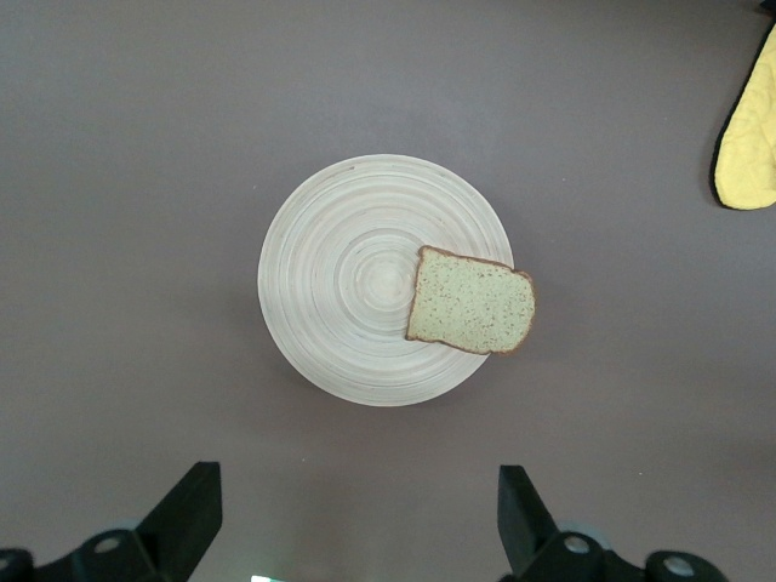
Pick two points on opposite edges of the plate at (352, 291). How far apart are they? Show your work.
Actual size ~ 29.8 cm
Opposite edges: (345, 399), (417, 158)
Size in pixels = sqrt((417 - 345)**2 + (399 - 158)**2) = 252 px
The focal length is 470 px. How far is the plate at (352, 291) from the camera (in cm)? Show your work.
Distance from the camera = focal length * actual size / size in pixels = 470 * 29.8 / 252 = 55.6 cm
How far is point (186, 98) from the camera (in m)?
0.543
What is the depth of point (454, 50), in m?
0.537
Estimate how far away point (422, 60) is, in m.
0.539
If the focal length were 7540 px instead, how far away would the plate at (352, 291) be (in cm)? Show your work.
Distance from the camera = focal length * actual size / size in pixels = 7540 * 29.8 / 252 = 891.6 cm
